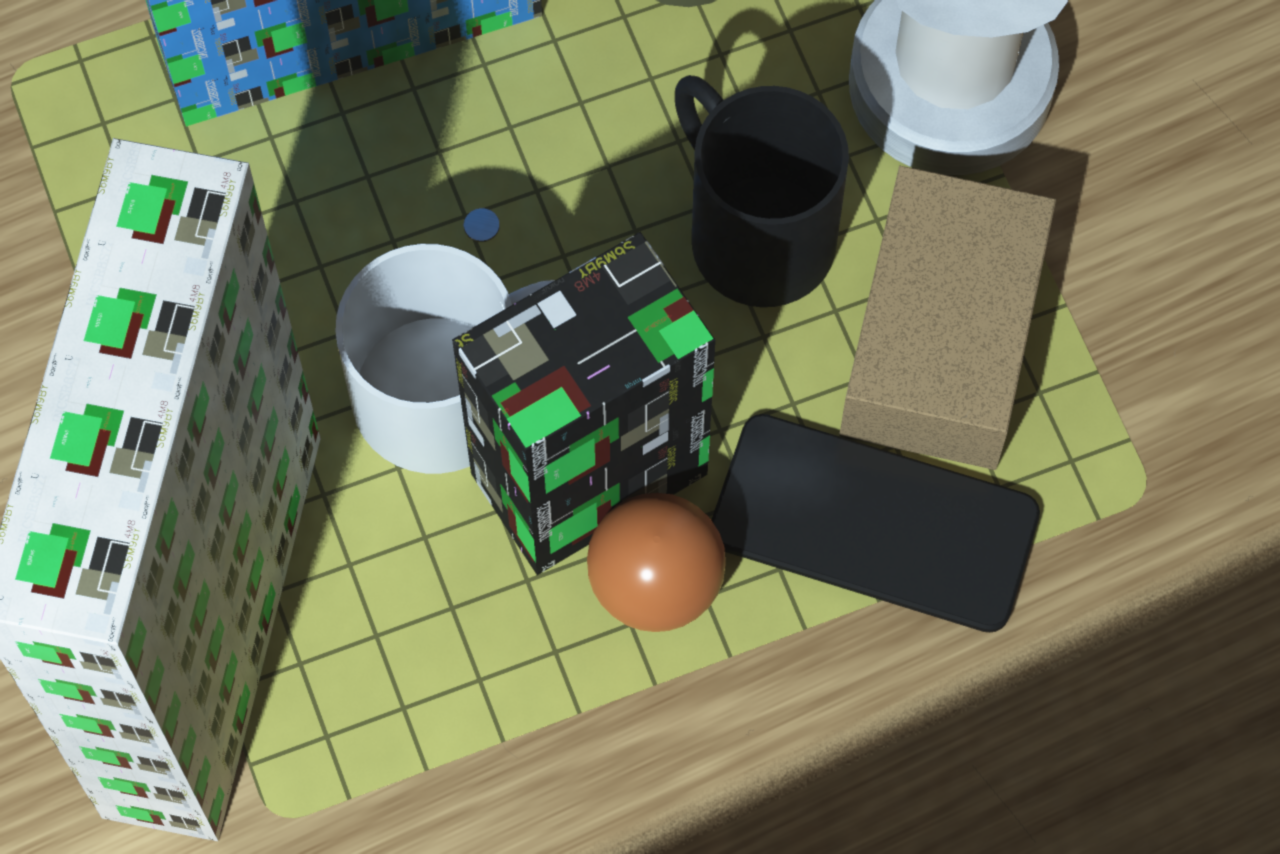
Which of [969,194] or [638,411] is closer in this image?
[638,411]

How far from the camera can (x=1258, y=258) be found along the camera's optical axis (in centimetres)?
161.6

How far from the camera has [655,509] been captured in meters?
1.499

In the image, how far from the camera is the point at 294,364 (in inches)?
57.91

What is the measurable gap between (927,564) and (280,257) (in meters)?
0.365

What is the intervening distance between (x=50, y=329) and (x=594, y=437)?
1.087 feet

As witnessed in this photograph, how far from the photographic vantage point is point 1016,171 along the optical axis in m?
1.634

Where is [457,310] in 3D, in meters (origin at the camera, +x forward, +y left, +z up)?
(1.586, 0.091, 0.058)

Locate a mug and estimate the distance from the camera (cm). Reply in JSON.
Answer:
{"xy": [763, 177], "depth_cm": 162.8}

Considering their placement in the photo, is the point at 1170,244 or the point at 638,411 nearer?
the point at 638,411

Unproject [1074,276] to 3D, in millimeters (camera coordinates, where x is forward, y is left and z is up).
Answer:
(1612, -221, 77)

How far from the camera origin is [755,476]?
1564 millimetres

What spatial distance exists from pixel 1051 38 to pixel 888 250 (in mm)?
157

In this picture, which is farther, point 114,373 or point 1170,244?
point 1170,244

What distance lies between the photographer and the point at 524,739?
152.4 cm

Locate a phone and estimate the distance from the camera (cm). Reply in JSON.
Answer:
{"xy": [876, 522], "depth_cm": 155.5}

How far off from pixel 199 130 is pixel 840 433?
14.56 inches

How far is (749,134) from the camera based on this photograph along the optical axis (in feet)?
5.182

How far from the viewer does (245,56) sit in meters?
1.597
